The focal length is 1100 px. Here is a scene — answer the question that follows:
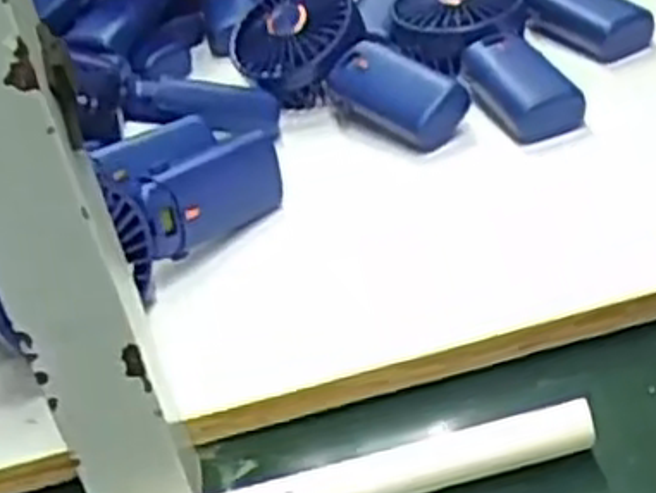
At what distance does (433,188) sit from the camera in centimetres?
62.7

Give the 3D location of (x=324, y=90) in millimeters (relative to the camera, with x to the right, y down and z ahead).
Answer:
(-2, -99, 695)

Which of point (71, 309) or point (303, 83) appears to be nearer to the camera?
point (71, 309)

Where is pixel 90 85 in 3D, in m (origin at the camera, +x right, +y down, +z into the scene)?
(-0.132, -0.090, 0.617)

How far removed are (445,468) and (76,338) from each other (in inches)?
6.01

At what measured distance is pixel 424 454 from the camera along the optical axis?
0.437 metres

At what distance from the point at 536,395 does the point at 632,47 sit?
28.9cm

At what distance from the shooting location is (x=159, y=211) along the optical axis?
544 millimetres

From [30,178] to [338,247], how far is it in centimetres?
28.0

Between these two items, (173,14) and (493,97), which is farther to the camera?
(173,14)

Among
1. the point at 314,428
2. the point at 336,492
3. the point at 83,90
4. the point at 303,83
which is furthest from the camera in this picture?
the point at 303,83

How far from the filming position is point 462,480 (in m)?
0.440

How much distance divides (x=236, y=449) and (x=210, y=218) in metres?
0.137

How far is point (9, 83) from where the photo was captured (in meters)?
0.338

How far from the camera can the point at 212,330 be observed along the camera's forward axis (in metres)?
0.581

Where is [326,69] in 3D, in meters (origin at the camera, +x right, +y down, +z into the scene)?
(-0.001, -0.110, 0.681)

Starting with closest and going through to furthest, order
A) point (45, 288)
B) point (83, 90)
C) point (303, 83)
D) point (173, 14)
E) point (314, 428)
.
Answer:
point (45, 288), point (314, 428), point (83, 90), point (303, 83), point (173, 14)

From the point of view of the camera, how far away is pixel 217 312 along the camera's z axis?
584 mm

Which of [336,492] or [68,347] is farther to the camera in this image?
[336,492]

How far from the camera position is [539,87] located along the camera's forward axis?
2.039 ft

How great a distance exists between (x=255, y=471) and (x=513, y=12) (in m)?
0.362

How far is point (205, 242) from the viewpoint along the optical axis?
57.5 centimetres

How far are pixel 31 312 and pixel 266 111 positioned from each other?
327 millimetres
